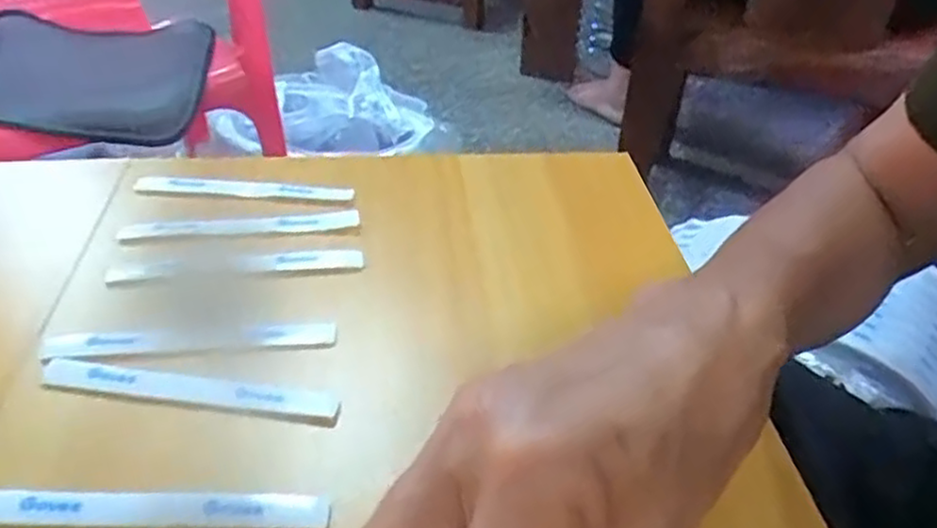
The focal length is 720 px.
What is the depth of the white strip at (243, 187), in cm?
38.9
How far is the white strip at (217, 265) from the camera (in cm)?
34.5
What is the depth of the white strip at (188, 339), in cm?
30.8
